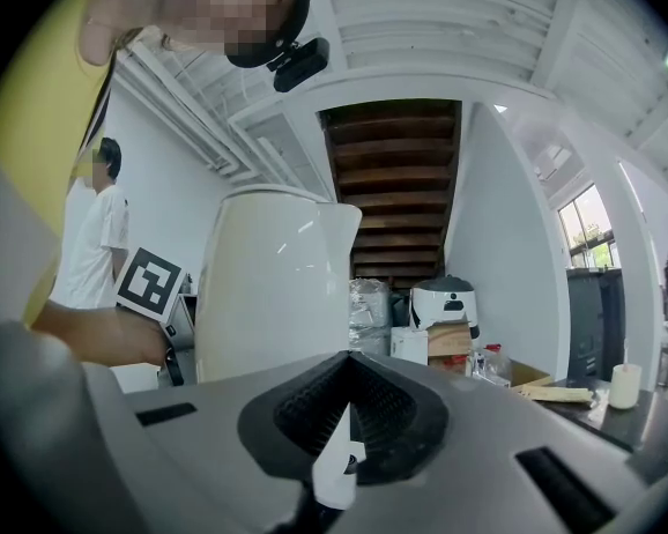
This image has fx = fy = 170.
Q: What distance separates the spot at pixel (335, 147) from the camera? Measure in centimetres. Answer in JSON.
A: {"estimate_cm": 160.7}
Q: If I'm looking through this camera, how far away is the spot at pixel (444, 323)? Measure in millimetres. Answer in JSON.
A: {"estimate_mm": 1028}
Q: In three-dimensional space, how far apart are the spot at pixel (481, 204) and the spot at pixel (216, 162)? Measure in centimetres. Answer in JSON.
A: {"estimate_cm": 283.2}
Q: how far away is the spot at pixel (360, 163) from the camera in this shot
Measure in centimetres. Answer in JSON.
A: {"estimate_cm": 166.8}
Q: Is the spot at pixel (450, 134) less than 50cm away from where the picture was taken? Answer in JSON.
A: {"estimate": false}
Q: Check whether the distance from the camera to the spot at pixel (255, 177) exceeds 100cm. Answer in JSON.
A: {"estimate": true}
